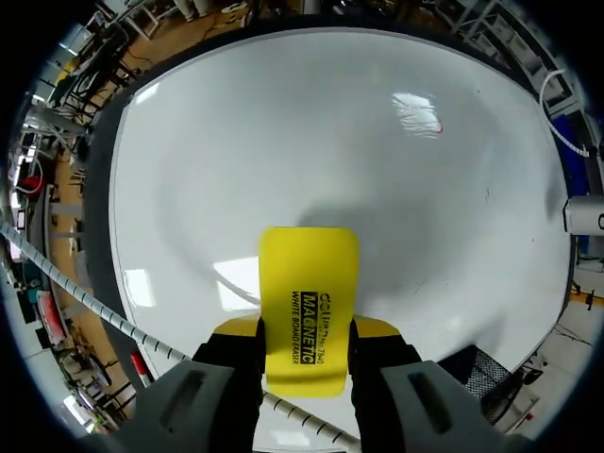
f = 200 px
Does the eraser at column 309, row 302 sit beyond the 50 millimetres mark from the camera? Yep
From where this photo was taken, how far away is the surface at column 284, row 181? No need to be exact. Answer in a sentence. From the viewpoint of this photo, the surface at column 284, row 181 is 153 millimetres away.
depth of the surface at column 189, row 154
No need to be exact. Answer in a sentence. The surface at column 189, row 154 is at a depth of 157 millimetres.
